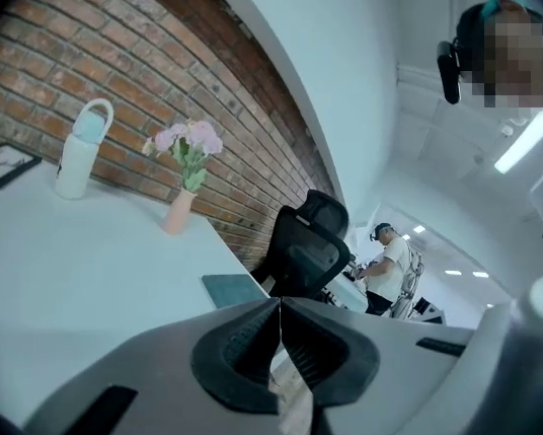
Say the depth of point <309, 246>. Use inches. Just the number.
26.9
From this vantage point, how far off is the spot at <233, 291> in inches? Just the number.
12.9
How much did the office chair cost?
The price of the office chair cannot be determined from the photo.
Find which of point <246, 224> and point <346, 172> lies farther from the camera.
point <346, 172>
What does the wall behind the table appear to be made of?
Brick
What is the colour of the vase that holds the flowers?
Pink
